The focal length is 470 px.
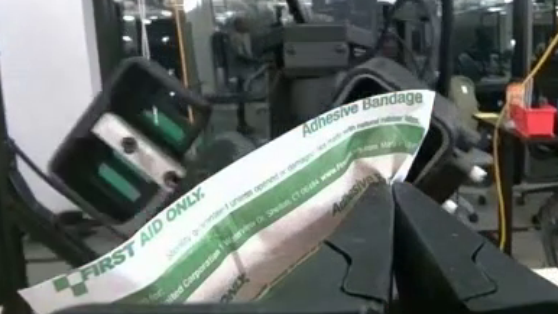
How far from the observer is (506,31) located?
127.31 inches

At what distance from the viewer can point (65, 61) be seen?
323.8cm

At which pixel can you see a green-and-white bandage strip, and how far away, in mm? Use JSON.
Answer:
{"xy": [243, 207], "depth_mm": 110}

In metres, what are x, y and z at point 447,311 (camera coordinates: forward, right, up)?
(0.063, 0.023, -0.021)

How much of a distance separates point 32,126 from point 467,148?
3496 mm

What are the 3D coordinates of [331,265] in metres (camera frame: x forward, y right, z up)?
(0.068, 0.008, -0.015)

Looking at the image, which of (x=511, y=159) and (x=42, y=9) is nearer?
(x=511, y=159)

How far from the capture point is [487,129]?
2502 millimetres

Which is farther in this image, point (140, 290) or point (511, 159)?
point (511, 159)

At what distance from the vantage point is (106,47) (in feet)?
11.146

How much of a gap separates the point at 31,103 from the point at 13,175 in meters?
2.981

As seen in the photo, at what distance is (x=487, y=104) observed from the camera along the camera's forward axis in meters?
3.312

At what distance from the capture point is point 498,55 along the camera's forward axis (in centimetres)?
327.8

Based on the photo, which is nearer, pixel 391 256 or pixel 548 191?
pixel 391 256

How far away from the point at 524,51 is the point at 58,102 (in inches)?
127.78

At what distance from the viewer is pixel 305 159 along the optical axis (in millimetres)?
108

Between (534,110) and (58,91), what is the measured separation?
2890mm

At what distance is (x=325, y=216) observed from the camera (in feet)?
0.356
